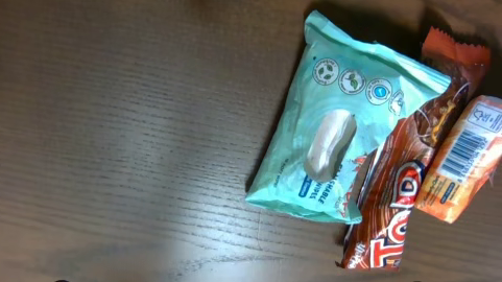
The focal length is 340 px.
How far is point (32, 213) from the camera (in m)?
0.25
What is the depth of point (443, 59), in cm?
19.1
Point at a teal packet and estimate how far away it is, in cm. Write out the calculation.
Location: (334, 121)
Edges: (296, 215), (381, 45)
Size in the image = √((381 - 296)² + (215 - 45)²) = 190 px
Physical size ≈ 11.3 cm
Depth = focal length × physical size / size in the image = 340 × 11.3 / 190 = 20.2 cm
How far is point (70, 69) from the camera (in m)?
0.21
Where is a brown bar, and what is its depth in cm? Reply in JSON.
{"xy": [391, 205], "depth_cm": 22.1}
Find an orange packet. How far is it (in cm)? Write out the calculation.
Location: (470, 153)
Edges: (443, 141), (492, 173)
Size in the image = √((492 - 443)² + (173 - 141)²) = 59 px
Physical size ≈ 3.5 cm
Depth = focal length × physical size / size in the image = 340 × 3.5 / 59 = 20.2 cm
